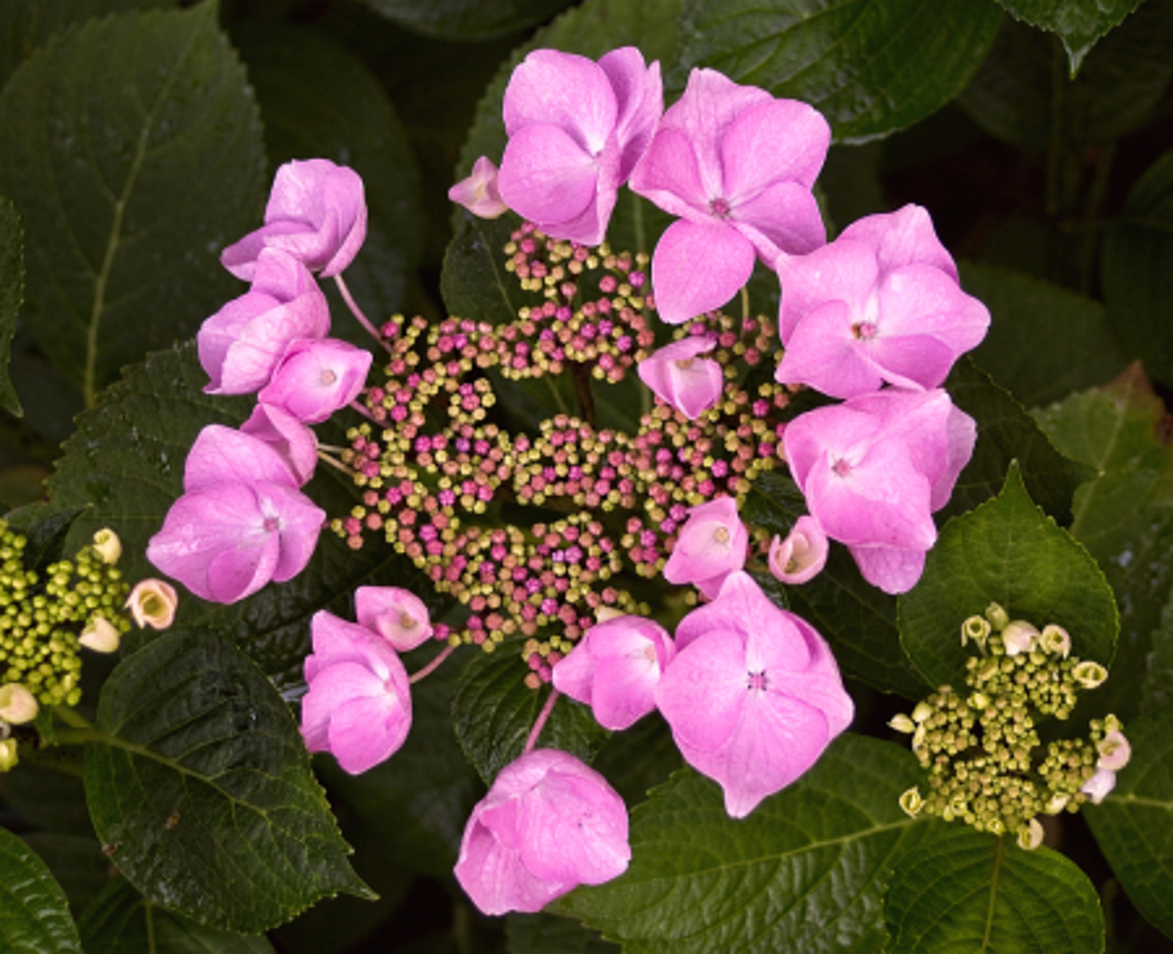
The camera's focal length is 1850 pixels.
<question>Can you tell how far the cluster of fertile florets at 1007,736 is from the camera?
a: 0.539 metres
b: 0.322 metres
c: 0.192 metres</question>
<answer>b</answer>
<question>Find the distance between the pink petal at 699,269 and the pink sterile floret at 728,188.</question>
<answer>0.018 metres</answer>
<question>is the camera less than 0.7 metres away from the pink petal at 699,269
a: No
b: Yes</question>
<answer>b</answer>
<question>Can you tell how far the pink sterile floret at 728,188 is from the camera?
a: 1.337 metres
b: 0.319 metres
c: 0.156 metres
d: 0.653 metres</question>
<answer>b</answer>
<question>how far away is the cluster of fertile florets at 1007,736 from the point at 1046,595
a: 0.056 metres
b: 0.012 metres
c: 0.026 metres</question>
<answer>c</answer>
